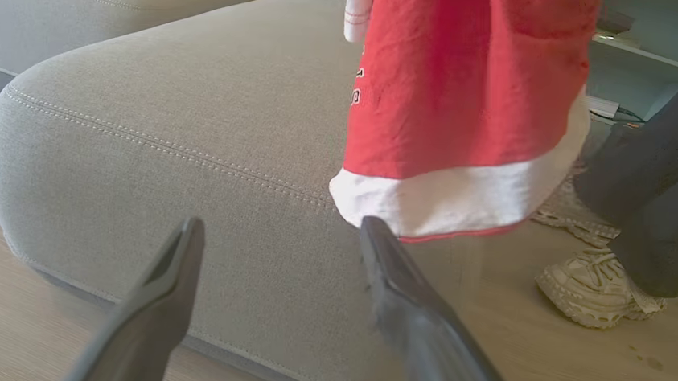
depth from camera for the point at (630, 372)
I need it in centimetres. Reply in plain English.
The camera is 76.1 centimetres from the point at (630, 372).
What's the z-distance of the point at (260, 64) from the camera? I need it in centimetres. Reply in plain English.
Roughly 49.5 centimetres.
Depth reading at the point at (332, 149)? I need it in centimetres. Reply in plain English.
The point at (332, 149) sits about 38.1 centimetres away.
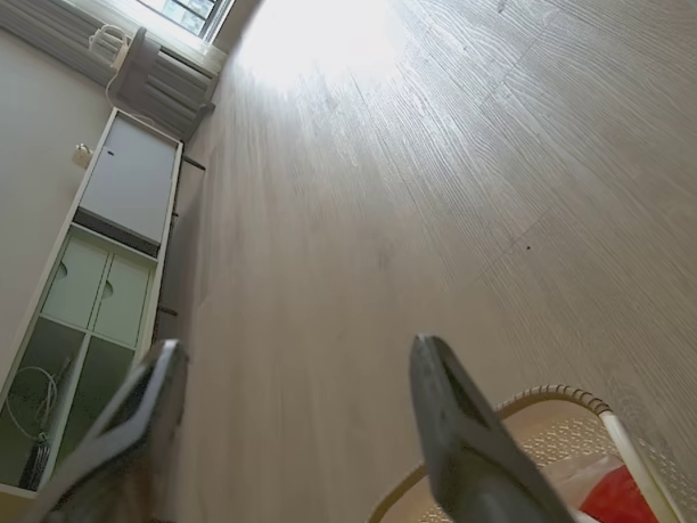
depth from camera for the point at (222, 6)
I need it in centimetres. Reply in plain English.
The camera is 331.8 centimetres from the point at (222, 6).
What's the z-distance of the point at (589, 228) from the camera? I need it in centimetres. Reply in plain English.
Roughly 68.0 centimetres.
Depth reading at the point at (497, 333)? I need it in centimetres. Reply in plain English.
The point at (497, 333) sits about 73.1 centimetres away.
